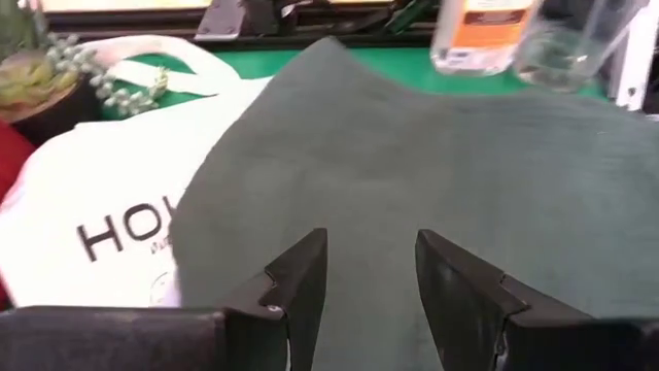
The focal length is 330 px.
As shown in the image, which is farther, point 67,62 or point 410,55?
point 410,55

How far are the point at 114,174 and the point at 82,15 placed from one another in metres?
0.326

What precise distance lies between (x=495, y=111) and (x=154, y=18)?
428 mm

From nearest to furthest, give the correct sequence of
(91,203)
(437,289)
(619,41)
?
(437,289)
(91,203)
(619,41)

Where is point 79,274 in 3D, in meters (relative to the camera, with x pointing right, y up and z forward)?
(-0.174, -0.059, 0.228)

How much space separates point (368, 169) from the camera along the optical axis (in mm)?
262

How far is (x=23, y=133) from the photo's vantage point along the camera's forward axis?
26.1 cm

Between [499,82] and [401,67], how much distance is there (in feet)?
0.352

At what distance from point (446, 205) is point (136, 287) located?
0.752 feet

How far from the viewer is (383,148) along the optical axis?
0.894 ft

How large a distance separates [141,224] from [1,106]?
5.57 inches

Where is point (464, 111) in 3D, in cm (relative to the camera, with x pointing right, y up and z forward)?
(11.7, 6.8, 29.2)

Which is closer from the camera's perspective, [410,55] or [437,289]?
[437,289]

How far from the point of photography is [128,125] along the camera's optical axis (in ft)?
0.856

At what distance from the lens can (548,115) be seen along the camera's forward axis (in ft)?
0.946

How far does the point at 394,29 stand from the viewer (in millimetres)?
376

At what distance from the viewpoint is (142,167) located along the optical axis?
26.0 cm

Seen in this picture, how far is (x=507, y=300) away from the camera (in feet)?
0.205

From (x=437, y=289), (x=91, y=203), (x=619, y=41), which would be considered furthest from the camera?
(x=619, y=41)

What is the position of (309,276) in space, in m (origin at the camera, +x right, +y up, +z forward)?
(-0.005, -0.020, 0.075)

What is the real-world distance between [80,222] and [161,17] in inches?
12.53

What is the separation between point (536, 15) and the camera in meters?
0.307
